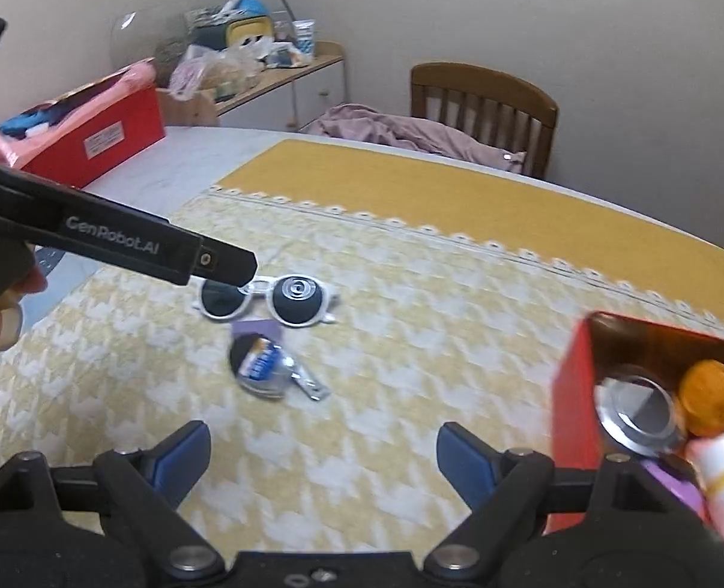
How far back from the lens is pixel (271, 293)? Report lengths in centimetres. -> Pixel (271, 293) sits about 35.7 centimetres away.
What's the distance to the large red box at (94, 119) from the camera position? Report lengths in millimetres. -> Roughly 575 millimetres from the viewpoint.
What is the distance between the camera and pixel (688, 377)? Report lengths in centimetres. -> Looks like 25.1 centimetres.
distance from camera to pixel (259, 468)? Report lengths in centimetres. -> Depth: 25.5 centimetres.
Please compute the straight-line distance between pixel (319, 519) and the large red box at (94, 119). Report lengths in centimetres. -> Best guess: 66.5 centimetres.
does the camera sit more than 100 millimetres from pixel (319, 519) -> yes
